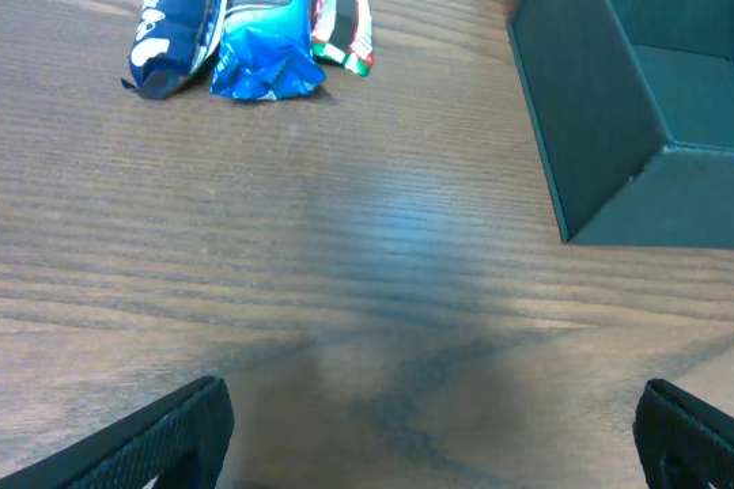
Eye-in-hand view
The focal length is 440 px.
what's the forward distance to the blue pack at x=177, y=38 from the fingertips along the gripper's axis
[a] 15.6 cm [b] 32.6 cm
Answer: a
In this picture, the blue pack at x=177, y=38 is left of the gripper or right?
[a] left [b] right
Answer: a
